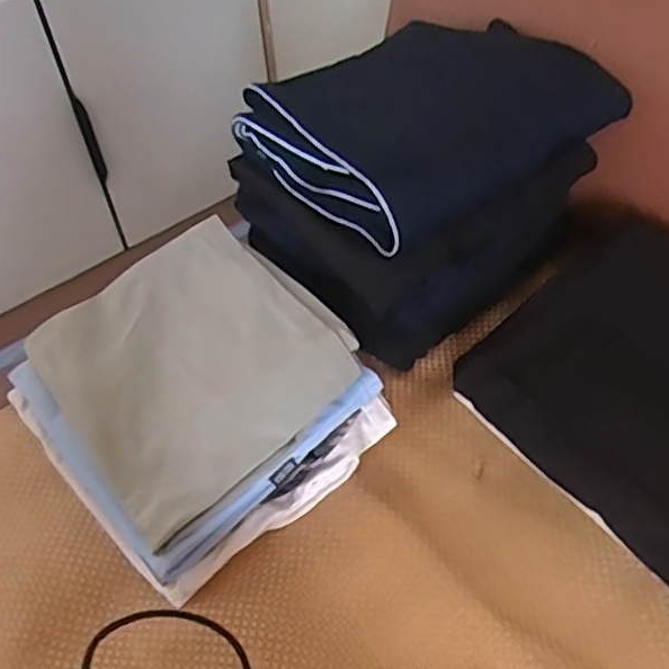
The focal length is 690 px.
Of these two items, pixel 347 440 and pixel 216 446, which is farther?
pixel 347 440

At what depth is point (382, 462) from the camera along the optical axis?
22.77 inches

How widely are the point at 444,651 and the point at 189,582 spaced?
19.2 centimetres

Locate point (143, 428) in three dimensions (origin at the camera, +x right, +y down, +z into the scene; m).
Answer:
(-0.151, 0.074, 0.546)

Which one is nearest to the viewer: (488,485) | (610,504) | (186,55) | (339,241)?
(610,504)

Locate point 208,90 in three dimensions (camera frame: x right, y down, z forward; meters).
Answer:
(-0.250, -0.486, 1.378)

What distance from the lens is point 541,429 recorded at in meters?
0.534

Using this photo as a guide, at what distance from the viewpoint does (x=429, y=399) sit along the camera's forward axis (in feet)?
2.048

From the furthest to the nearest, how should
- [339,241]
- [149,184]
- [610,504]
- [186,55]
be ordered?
1. [149,184]
2. [186,55]
3. [339,241]
4. [610,504]

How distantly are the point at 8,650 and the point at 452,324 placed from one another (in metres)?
0.445

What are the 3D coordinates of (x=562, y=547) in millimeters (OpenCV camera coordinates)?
(175, 164, 529)

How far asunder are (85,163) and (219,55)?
1.097ft

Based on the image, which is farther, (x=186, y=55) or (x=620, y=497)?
(x=186, y=55)

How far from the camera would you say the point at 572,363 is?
1.825 ft

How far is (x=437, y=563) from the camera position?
1.740 feet

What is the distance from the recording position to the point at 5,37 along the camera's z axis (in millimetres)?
1074

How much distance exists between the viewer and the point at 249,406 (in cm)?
52.4

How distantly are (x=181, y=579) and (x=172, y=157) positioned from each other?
1.096 m

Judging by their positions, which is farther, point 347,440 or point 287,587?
point 347,440

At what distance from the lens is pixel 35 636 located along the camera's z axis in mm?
503

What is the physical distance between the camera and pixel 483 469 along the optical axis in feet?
1.886

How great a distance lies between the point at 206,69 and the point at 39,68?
31.5cm

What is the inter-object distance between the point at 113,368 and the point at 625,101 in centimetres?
49.4
